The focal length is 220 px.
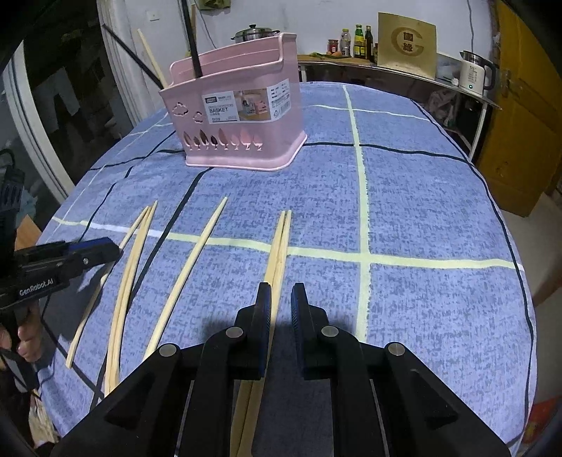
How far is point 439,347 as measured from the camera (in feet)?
0.29

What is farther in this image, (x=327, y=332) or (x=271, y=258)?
(x=271, y=258)

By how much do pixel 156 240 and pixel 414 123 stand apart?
398 millimetres

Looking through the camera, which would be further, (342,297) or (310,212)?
(310,212)

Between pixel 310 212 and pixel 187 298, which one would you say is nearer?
pixel 187 298

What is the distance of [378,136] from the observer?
9.48 inches

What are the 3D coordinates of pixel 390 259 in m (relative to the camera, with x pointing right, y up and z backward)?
(0.076, -0.016, -0.134)

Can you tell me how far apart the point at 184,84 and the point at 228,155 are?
96 mm

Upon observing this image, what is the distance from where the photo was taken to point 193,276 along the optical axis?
0.480 ft

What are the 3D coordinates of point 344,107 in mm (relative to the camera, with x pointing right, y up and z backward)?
(116, 230, -325)

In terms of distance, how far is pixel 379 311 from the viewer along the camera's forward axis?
11.4 cm

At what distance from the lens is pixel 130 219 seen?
7.92 inches

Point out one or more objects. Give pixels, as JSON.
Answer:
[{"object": "electric kettle", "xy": [476, 73]}]

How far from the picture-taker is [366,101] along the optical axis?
342 millimetres

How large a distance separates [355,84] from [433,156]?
4.113 feet

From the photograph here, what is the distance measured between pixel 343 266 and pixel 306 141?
0.579 ft

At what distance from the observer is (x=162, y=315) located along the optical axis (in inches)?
4.97

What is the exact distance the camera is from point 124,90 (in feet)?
2.58
